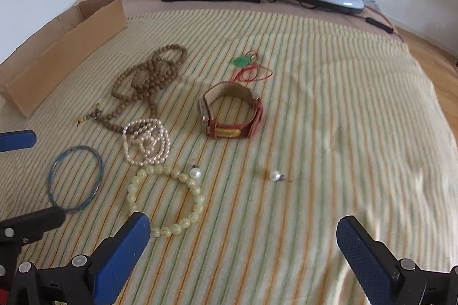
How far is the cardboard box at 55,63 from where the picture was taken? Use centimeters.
22.5 centimeters.
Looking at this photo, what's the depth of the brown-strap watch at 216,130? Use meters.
0.184 meters.
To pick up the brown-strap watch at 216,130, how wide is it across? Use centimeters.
5.6 centimeters.
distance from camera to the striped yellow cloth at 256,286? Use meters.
0.128 meters.
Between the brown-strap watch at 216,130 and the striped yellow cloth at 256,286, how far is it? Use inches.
4.9 inches.
